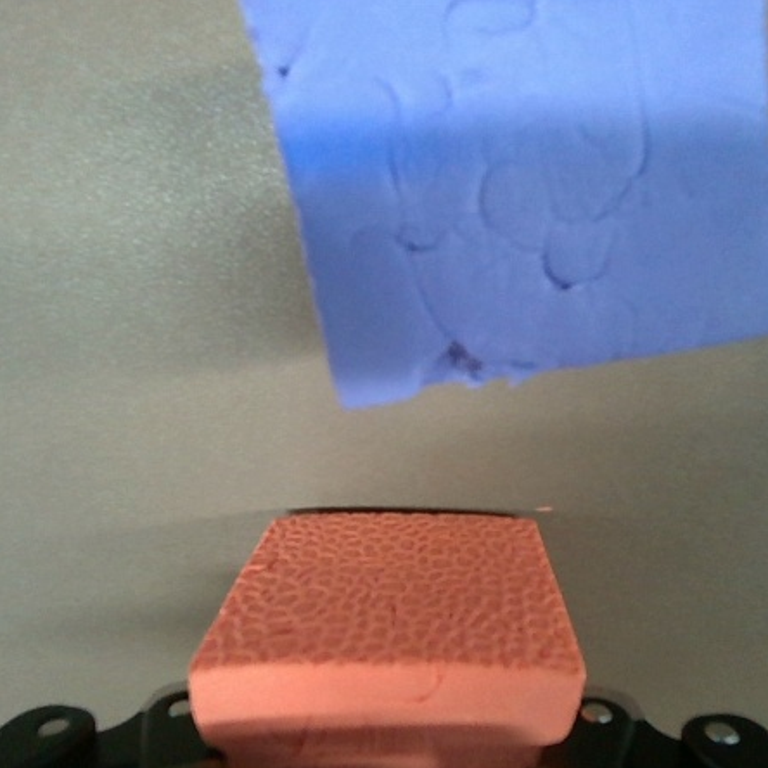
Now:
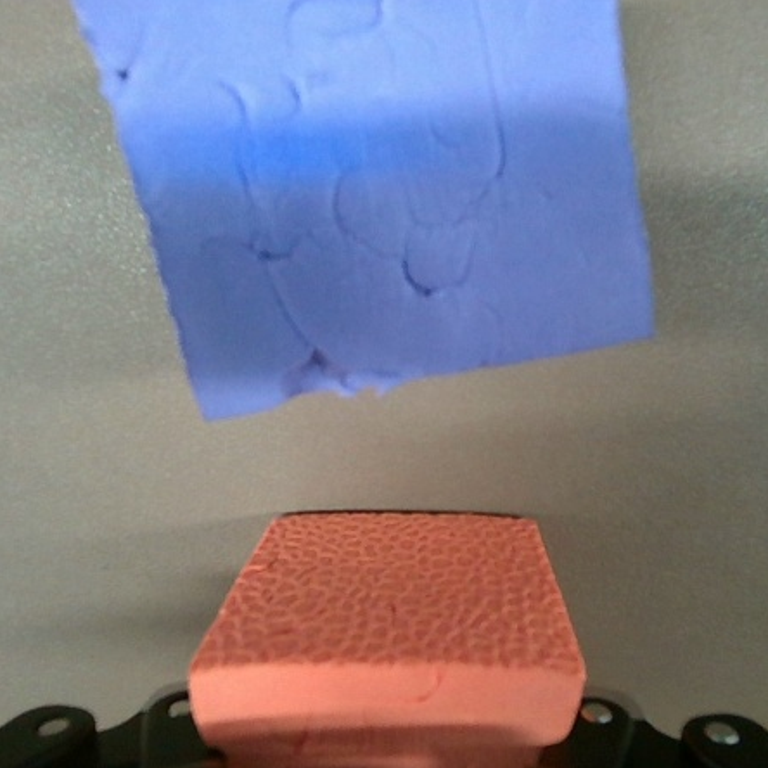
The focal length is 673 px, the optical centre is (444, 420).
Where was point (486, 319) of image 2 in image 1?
[621, 312]
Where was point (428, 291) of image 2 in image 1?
[565, 285]
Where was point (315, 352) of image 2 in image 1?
[453, 342]
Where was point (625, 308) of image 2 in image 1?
[757, 304]
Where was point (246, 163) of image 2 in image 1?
[398, 158]
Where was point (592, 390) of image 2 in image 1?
[674, 387]
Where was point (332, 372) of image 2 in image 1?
[465, 364]
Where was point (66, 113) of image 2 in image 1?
[169, 110]
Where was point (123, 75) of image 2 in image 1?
[284, 71]
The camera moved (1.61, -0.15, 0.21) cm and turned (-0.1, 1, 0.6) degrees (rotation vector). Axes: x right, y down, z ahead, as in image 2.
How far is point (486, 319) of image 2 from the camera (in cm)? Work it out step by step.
In image 1: (621, 312)
Lens distortion: small
Without the rotation = (621, 312) rotated by (0.1, -1, -0.6) degrees = (607, 309)
Shift in x = 607 − 486 = 121 px
Pixels from centre = 607 − 444 = 163 px
Depth = (focal length × move right − pixels from centre × move ahead) ÷ shift = (673 × 1.61 − 163 × 0.21) ÷ 121 = (1083.53 − 34.23) ÷ 121 = 1049.3 ÷ 121 = 8.7 cm
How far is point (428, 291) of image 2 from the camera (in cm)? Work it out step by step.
In image 1: (565, 285)
Lens distortion: small
Without the rotation = (565, 285) rotated by (0.1, -1, -0.6) degrees = (552, 283)
Shift in x = 552 − 428 = 124 px
Pixels from centre = 552 − 444 = 108 px
Depth = (focal length × move right − pixels from centre × move ahead) ÷ shift = (673 × 1.61 − 108 × 0.21) ÷ 124 = (1083.53 − 22.68) ÷ 124 = 1060.85 ÷ 124 = 8.6 cm
